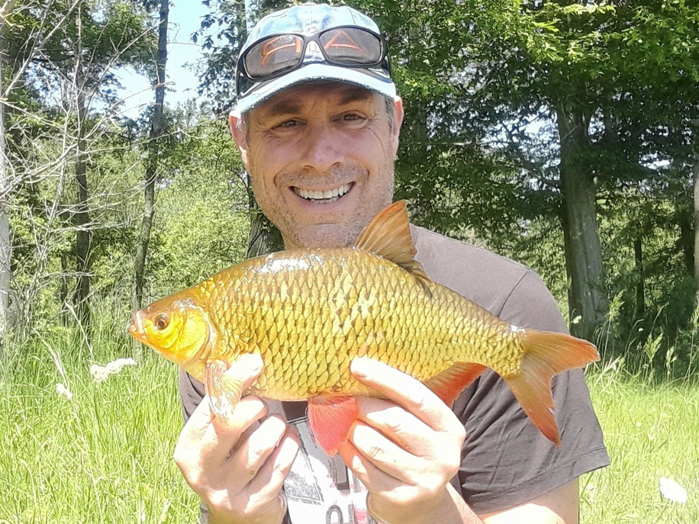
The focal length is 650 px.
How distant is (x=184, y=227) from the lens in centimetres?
2411

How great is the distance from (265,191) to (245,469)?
87 cm

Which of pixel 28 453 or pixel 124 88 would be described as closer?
pixel 28 453

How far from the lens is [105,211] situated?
37.9 feet

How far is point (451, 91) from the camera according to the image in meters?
9.56

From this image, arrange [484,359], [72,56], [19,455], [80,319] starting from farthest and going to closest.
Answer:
1. [72,56]
2. [80,319]
3. [19,455]
4. [484,359]

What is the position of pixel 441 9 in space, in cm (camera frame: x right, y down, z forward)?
(137, -375, 957)

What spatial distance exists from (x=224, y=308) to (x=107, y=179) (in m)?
15.2

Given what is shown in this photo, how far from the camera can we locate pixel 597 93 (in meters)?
10.6

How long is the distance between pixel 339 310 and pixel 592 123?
37.4ft

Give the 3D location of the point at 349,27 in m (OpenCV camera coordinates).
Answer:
(0.00, -0.66, 1.81)

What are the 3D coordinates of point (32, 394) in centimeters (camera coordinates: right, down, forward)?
(-190, 80, 391)

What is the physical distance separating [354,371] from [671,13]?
9541 mm

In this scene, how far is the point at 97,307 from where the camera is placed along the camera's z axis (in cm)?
498

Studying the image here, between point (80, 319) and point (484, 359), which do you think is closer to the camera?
point (484, 359)

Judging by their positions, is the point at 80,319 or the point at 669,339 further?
the point at 669,339

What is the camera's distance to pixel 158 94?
14940mm

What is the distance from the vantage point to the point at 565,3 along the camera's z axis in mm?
10315

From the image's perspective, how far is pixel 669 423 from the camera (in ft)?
14.3

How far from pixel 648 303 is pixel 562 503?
11.0 meters

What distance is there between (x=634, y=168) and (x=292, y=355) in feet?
34.9

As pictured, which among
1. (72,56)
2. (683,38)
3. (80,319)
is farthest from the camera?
(72,56)

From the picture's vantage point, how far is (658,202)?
1263 cm
